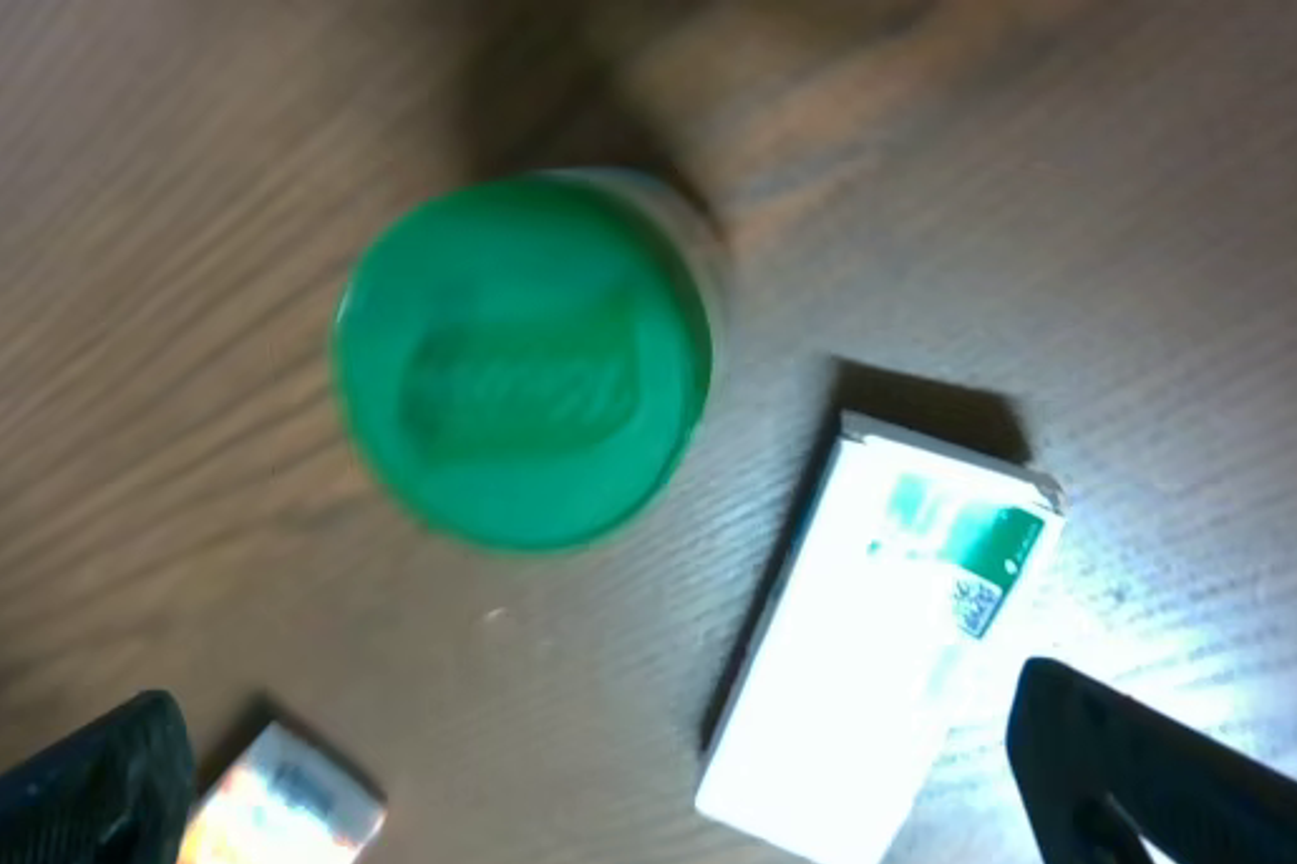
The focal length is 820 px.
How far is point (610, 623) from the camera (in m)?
0.250
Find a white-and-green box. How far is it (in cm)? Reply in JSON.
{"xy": [870, 661], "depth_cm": 20.8}
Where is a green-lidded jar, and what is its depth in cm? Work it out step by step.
Position in the image: (522, 358)
Endpoints: (528, 172), (528, 552)
Span in the image = 552 - 172 = 380 px
Physical span: about 6.6 cm
Distance = focal length * physical span / span in the image = 820 * 6.6 / 380 = 14.2 cm
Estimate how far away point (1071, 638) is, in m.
0.216
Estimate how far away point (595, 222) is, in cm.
13.0
